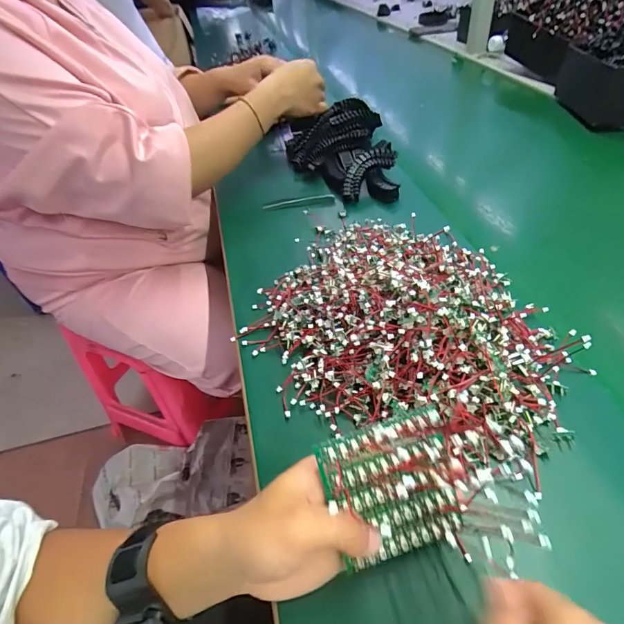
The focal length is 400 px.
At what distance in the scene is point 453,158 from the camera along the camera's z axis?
1282mm

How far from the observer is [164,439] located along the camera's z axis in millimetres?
1029

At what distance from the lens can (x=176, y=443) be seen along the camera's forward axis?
1021 millimetres

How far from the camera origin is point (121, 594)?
0.26 meters

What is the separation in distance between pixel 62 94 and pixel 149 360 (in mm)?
422

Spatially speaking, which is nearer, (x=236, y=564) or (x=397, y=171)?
(x=236, y=564)

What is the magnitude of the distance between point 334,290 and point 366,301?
0.04m

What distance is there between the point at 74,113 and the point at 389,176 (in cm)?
43.7

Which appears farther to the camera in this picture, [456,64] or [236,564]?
[456,64]

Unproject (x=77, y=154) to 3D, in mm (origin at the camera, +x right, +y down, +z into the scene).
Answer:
(-304, -204, 515)

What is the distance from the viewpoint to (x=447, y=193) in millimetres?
1236

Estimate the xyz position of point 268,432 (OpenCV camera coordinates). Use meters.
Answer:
(-0.046, 0.127, 0.419)

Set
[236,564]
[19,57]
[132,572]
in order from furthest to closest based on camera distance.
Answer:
[19,57]
[132,572]
[236,564]

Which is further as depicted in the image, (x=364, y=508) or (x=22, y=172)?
(x=22, y=172)

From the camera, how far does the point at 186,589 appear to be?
0.25m

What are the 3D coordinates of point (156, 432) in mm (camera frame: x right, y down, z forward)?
(-403, 312, 1023)

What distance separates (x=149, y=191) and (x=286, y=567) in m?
0.48

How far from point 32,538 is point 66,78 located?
54.4 cm

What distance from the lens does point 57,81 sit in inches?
20.42

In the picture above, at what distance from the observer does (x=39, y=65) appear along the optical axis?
515 mm

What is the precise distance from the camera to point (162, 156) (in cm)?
51.2

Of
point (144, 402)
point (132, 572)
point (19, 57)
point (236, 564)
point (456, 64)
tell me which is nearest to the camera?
point (236, 564)

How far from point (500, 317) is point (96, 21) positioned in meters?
0.80
